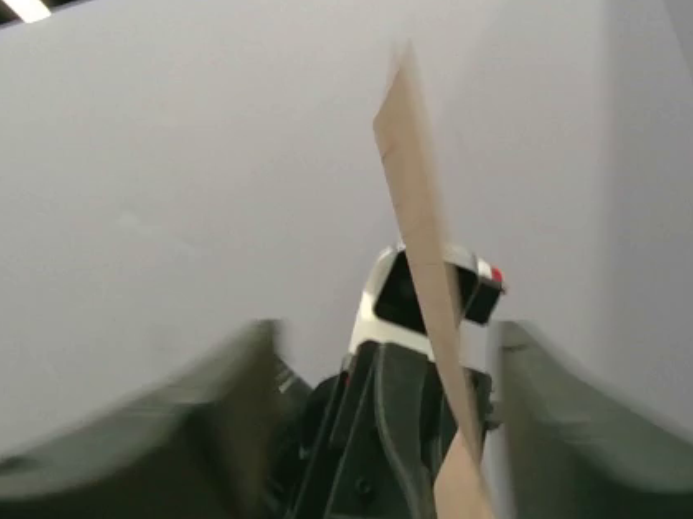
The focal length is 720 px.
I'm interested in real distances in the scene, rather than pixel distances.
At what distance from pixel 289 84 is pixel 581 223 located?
36.3cm

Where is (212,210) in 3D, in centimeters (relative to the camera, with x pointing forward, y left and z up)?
(77.8, 14.0, 5.3)

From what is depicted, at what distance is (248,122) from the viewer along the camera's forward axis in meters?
0.78

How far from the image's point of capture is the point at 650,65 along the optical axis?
2.649 feet

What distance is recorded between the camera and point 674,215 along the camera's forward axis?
0.81m

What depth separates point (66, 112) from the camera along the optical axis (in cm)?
77.1

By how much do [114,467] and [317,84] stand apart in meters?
0.74

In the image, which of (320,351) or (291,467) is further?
(320,351)

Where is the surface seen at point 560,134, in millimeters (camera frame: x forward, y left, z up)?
(800, -246, 144)

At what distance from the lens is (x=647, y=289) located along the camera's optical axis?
803 mm

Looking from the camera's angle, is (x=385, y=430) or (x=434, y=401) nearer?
(x=385, y=430)

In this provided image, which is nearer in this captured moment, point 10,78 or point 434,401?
point 434,401

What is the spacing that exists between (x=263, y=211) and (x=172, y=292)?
0.13 meters

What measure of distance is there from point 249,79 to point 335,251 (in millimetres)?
206

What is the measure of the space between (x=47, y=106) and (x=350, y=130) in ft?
1.03

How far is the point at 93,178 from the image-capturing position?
772mm

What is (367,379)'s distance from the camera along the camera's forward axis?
12.32 inches

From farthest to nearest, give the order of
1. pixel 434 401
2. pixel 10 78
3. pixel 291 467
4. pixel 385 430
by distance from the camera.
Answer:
pixel 10 78
pixel 291 467
pixel 434 401
pixel 385 430

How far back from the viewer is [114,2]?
0.78m

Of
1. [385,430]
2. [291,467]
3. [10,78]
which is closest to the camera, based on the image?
[385,430]

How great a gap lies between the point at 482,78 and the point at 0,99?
1.671 feet

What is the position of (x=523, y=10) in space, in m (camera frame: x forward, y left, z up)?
(0.800, -0.204, 0.286)

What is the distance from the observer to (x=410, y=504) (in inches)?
10.26
